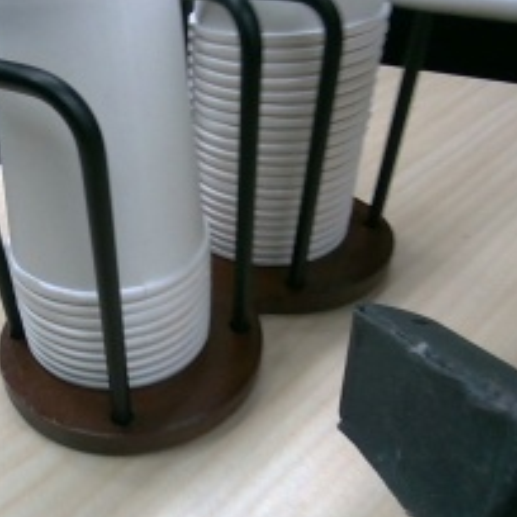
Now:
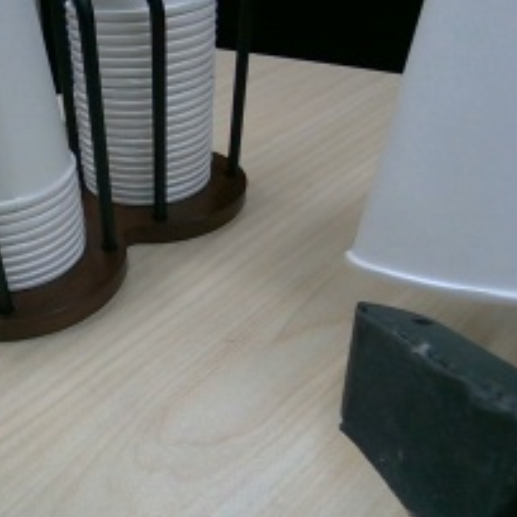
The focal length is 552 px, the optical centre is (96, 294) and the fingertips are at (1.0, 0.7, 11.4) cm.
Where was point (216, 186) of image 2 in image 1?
[357, 241]
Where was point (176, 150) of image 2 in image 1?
[326, 201]
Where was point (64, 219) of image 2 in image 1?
[195, 302]
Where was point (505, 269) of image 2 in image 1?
out of view
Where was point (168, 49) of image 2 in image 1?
[339, 80]
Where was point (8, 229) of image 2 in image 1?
[133, 319]
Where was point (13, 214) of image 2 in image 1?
[141, 302]
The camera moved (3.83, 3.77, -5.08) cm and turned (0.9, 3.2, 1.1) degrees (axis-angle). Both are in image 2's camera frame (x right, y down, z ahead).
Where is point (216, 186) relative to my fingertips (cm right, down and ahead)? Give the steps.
Same point in image 1: (357, 241)
Lens distortion: small
Without the rotation = (357, 241) rotated by (-0.9, -3.2, -1.1) degrees = (319, 246)
Disparity in x = 319 − 216 = 103 px
Pixels from centre = 319 − 96 = 223 px
Depth = (focal length × move right − pixels from centre × move ahead) ÷ disparity = (552 × 3.83 − 223 × (-5.08)) ÷ 103 = (2114.16 − (-1132.84)) ÷ 103 = 3247 ÷ 103 = 31.5 cm
Right of the camera = (x − centre x) × depth ÷ focal length = (216 − 96) × 31.5 ÷ 552 = 6.8 cm
Down from the camera = (y − centre y) × depth ÷ focal length = (186 − 294) × 31.5 ÷ 552 = -6.2 cm
Offset = (right, down, depth) − fingertips = (6.8, -6.2, 31.5) − (1.0, 0.7, 11.4) = (5.8, -6.9, 20.1) cm
Would closing now pinch that exact spot? no
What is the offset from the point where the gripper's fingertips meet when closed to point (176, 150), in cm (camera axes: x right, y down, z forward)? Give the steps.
Same point in image 1: (326, 201)
Lens distortion: small
Without the rotation = (326, 201) rotated by (-0.9, -3.2, -1.1) degrees = (288, 208)
Disparity in x = 288 − 176 = 112 px
Pixels from centre = 288 − 96 = 192 px
Depth = (focal length × move right − pixels from centre × move ahead) ÷ disparity = (552 × 3.83 − 192 × (-5.08)) ÷ 112 = (2114.16 − (-975.36)) ÷ 112 = 3089.52 ÷ 112 = 27.6 cm
Right of the camera = (x − centre x) × depth ÷ focal length = (176 − 96) × 27.6 ÷ 552 = 4.0 cm
Down from the camera = (y − centre y) × depth ÷ focal length = (150 − 294) × 27.6 ÷ 552 = -7.2 cm
Offset = (right, down, depth) − fingertips = (4.0, -7.2, 27.6) − (1.0, 0.7, 11.4) = (3.0, -7.9, 16.2) cm
Would closing now pinch that exact spot? no
